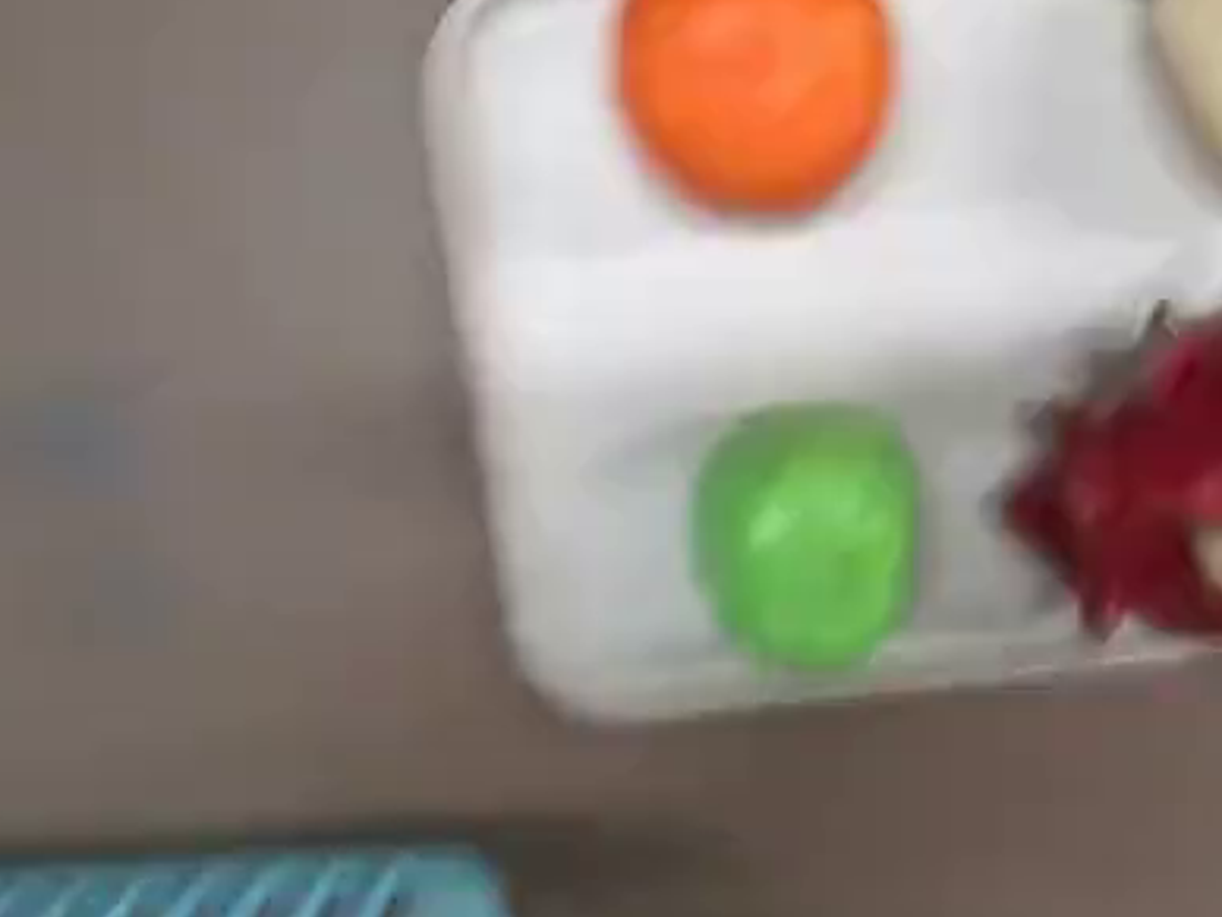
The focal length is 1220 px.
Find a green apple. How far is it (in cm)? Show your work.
Pixel: (807, 490)
Edge pixels: (806, 408), (806, 669)
Size in the image = 669 - 408 = 261 px
Actual size ≈ 7.1 cm
Distance = focal length × actual size / size in the image = 1220 × 7.1 / 261 = 33.2 cm
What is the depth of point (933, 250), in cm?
36.3
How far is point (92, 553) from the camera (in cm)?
37.3
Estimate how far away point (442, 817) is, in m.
0.402
